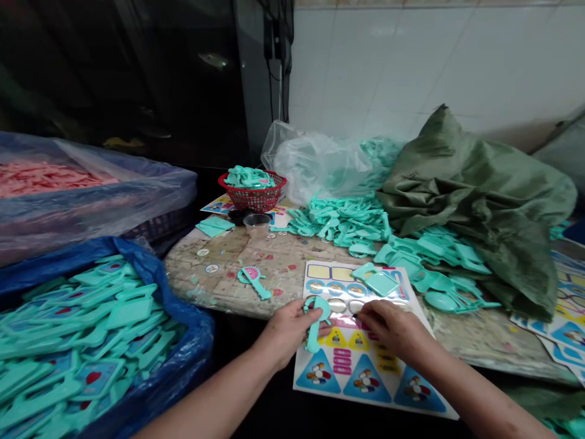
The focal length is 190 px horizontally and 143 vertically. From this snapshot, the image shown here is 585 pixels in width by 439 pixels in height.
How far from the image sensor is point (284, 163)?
0.527 meters

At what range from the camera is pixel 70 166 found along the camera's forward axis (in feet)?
2.539

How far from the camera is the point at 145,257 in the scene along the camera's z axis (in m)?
0.378

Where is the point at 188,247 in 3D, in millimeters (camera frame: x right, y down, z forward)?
(-248, 90, 451)

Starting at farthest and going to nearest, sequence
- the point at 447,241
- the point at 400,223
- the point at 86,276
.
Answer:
the point at 400,223 → the point at 447,241 → the point at 86,276

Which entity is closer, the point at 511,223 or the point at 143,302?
the point at 143,302

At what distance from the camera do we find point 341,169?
2.054 ft

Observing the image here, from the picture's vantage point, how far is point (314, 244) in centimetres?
48.2

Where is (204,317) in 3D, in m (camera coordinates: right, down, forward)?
(-0.139, 0.205, 0.292)

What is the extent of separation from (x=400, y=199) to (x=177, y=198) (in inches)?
26.24

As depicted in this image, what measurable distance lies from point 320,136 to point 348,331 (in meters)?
0.610

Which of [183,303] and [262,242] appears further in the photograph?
[262,242]

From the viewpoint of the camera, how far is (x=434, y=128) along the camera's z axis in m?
0.714

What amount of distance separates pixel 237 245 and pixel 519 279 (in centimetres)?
61.7

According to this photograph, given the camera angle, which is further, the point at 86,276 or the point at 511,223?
the point at 511,223

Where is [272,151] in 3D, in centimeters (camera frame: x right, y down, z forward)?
(-6.4, -28.8, 62.0)

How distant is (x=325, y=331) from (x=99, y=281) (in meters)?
0.430

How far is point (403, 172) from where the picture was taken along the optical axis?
0.642 meters

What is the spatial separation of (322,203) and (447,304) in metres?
0.410

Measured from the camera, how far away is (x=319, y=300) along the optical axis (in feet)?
1.053

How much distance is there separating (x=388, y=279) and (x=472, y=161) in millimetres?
699

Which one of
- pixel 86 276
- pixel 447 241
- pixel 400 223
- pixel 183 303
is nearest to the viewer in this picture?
pixel 183 303

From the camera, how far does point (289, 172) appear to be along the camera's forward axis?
0.520 meters
